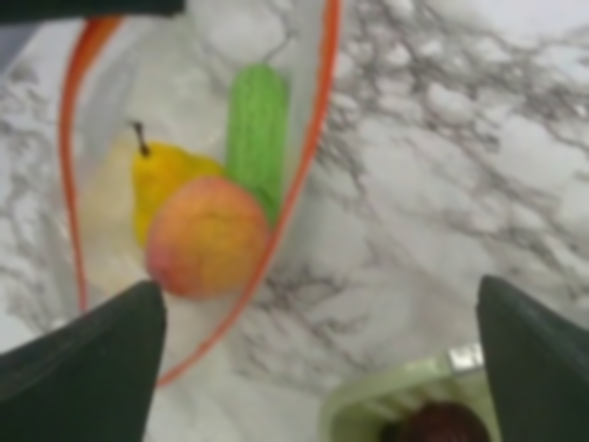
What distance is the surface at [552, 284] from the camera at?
Roughly 33.4 centimetres.
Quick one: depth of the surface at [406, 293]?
Roughly 36.4 centimetres.
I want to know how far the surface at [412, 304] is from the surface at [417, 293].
Roughly 0.7 centimetres.
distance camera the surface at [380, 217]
Roughly 38.8 centimetres.
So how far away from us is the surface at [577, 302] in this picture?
Roughly 32.6 centimetres.
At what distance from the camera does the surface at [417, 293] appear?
Roughly 36.2 centimetres.
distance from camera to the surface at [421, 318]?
Roughly 35.5 centimetres.
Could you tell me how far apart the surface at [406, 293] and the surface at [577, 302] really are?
Roughly 9.8 centimetres.
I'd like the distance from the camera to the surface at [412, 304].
Roughly 36.0 centimetres.
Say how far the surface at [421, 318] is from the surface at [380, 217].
Roughly 7.1 centimetres.
